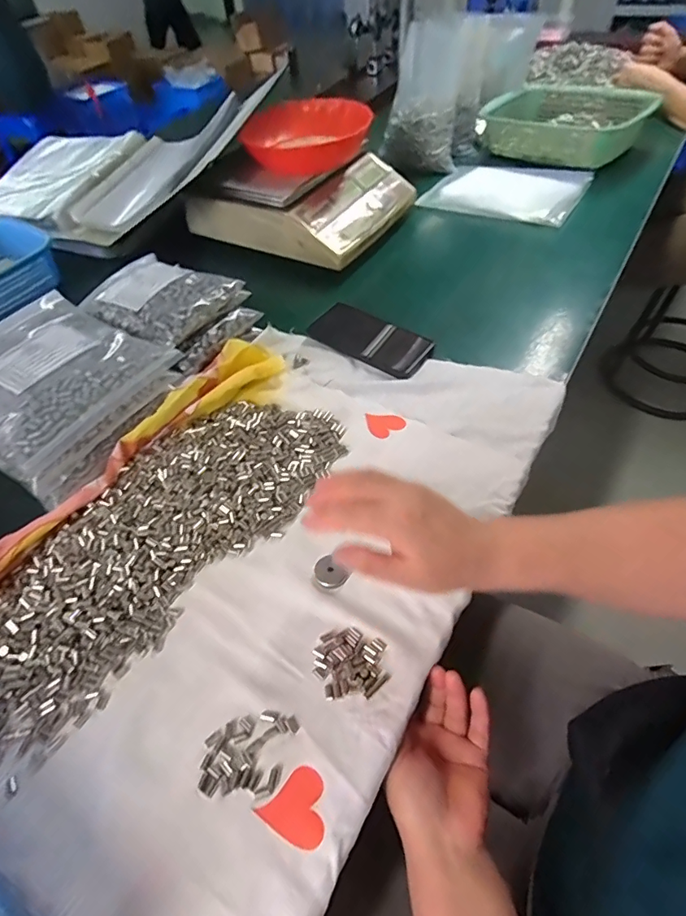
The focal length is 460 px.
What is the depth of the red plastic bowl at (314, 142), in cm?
77.0
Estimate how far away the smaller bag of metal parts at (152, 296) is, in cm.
57.5
